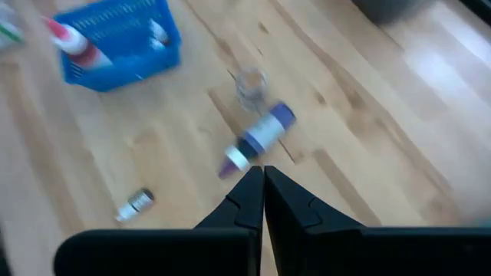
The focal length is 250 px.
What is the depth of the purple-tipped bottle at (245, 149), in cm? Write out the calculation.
True size ≈ 11.9 cm
Opposite edges: (218, 174), (290, 109)
Apparent size = √((290 − 218)² + (174 − 109)²) = 97 px
Depth = focal length × true size ÷ apparent size = 250 × 11.9 ÷ 97 = 30.7 cm
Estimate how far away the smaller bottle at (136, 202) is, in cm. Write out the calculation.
True size ≈ 5.1 cm
Opposite edges: (116, 216), (151, 193)
Apparent size = √((151 − 116)² + (216 − 193)²) = 42 px
Depth = focal length × true size ÷ apparent size = 250 × 5.1 ÷ 42 = 30.4 cm
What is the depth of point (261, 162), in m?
0.324
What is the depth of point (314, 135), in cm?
33.1
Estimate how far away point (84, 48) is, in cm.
28.9
